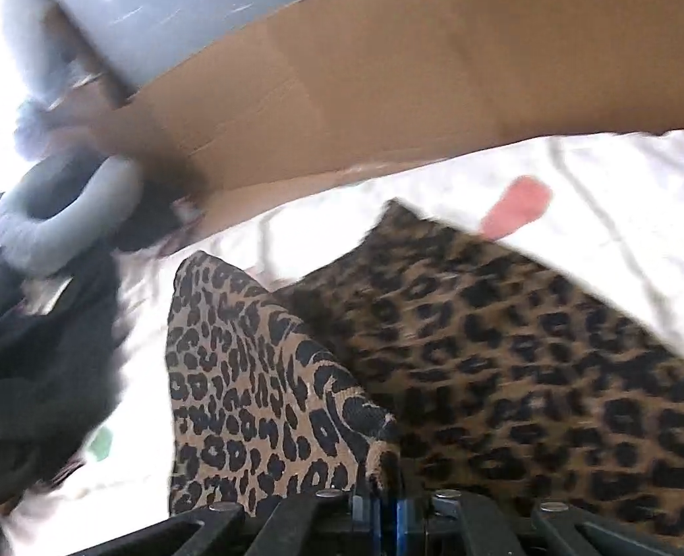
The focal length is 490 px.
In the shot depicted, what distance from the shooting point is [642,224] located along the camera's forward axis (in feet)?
0.96

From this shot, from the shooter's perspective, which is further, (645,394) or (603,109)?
(603,109)

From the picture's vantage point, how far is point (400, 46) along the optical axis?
1.361 ft

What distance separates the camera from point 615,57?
0.32m

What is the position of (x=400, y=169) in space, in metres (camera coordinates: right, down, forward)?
(0.062, -0.119, 0.521)

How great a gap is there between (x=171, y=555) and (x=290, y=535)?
0.02 m

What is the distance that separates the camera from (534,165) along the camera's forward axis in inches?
15.39

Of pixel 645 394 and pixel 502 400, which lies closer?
pixel 645 394

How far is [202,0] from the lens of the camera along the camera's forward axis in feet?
1.71

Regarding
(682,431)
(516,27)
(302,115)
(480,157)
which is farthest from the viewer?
(302,115)

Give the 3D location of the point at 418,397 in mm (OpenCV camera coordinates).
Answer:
(46, 72, 286)

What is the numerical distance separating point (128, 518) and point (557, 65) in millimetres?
534

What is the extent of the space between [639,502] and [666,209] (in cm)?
20.7

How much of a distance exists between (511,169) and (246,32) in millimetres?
325

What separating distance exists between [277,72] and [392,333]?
34.6 centimetres

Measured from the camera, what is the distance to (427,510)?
0.09 m

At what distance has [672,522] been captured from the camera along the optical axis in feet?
0.54

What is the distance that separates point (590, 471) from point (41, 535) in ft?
1.80

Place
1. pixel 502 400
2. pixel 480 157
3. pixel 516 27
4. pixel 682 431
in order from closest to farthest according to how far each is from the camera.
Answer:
pixel 682 431 < pixel 502 400 < pixel 516 27 < pixel 480 157

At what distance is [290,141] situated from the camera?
604mm

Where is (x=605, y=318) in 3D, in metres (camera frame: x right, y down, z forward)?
(0.151, 0.020, 0.253)

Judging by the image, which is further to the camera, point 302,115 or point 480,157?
point 302,115

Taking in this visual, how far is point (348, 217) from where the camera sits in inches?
19.17
